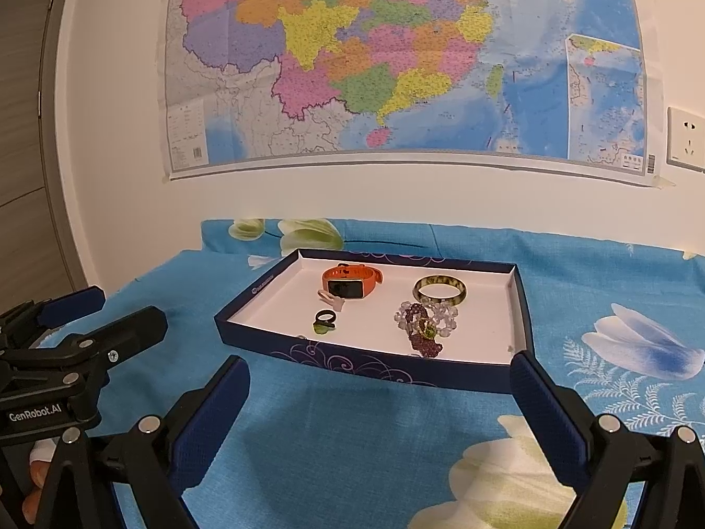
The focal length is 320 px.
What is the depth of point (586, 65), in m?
0.305
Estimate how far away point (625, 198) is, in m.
0.362
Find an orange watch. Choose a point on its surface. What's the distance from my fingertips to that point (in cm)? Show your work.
Where the fingertips would meet: pixel (380, 356), depth ≈ 12.9 cm
Orange watch: pixel (345, 280), depth ≈ 36.2 cm
Forward = object depth - fingertip depth = 36.2 - 12.9 = 23.3 cm
Right of the fingertips ≈ -3.8 cm
Down from the fingertips ≈ -2.2 cm
Distance = √(forward² + right² + down²) = √(23.3² + (-3.8)² + (-2.2)²) = 23.7 cm
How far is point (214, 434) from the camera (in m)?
0.075
